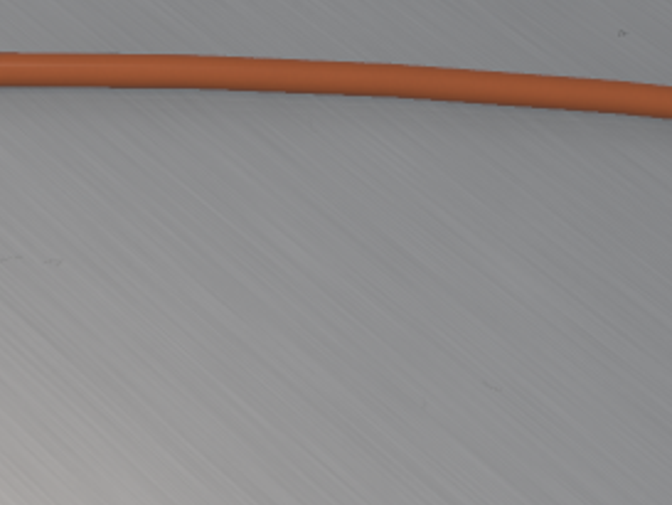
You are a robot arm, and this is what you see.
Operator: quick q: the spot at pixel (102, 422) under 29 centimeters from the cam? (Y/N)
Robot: Y
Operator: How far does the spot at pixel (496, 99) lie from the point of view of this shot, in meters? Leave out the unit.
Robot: 0.271
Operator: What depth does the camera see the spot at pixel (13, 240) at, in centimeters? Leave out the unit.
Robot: 24.3
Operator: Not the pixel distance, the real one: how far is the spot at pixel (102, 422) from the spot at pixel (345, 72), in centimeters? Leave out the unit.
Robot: 7.6
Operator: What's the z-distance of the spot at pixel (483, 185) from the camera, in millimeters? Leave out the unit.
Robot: 265
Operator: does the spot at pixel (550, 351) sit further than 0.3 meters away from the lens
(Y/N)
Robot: N
